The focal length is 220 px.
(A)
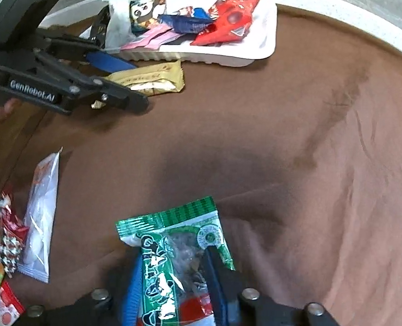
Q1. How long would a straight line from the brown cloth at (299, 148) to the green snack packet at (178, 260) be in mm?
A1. around 117mm

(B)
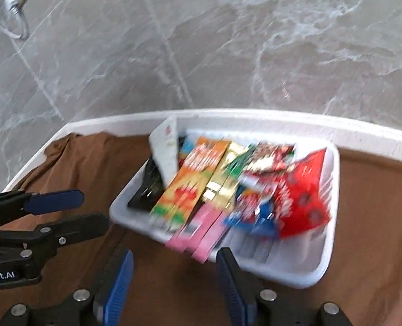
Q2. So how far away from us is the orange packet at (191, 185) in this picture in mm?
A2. around 245mm

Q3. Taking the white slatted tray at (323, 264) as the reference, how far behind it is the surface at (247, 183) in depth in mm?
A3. around 68mm

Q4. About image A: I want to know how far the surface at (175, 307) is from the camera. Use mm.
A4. around 98mm

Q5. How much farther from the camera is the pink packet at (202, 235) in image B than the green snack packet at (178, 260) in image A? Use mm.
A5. 106mm

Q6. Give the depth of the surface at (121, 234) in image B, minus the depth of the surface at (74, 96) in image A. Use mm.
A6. 164mm

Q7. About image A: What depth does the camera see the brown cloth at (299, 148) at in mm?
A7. around 157mm

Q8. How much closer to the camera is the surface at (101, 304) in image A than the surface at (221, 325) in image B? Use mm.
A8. 105mm

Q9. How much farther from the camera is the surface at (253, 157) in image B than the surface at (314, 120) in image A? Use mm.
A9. 75mm

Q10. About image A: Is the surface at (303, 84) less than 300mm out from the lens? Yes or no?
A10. yes

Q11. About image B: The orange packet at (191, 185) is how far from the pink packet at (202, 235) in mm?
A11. around 58mm

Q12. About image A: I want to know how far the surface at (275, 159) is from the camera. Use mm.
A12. around 154mm

